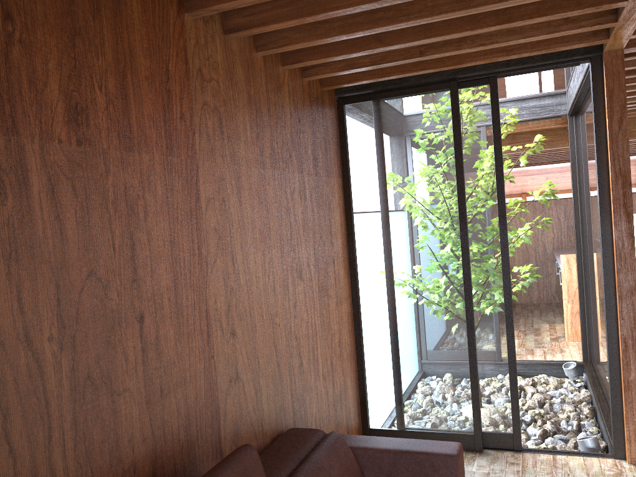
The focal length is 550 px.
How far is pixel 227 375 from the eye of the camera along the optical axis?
2.14m

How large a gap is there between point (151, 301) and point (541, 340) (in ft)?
17.2

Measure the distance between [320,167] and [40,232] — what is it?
79.8 inches

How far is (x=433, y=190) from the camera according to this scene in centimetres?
341

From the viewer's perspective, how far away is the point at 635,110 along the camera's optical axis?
205 inches

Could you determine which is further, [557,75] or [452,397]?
[557,75]

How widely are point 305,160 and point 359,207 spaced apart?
69 cm

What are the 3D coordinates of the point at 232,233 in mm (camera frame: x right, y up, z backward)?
(-346, 19, -2244)

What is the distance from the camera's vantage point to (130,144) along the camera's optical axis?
5.60ft

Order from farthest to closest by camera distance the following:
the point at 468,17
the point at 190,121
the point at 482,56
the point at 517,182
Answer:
1. the point at 517,182
2. the point at 482,56
3. the point at 468,17
4. the point at 190,121

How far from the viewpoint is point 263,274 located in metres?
2.47

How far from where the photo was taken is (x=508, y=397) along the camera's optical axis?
3361 millimetres

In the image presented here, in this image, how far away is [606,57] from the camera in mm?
2992

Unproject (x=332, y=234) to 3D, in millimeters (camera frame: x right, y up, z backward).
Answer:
(87, 24, -3351)

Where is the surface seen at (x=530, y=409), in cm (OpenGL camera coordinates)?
(167, -134, -430)

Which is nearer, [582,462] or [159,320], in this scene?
[159,320]

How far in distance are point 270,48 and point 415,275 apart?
1677mm

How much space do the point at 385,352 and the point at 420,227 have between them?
84 centimetres

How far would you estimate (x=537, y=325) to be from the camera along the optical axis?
22.1ft

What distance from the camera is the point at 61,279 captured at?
143 cm

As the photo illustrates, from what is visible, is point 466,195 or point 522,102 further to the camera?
point 522,102

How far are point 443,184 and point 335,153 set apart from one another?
0.70m

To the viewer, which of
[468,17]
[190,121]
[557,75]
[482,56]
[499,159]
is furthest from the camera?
[557,75]
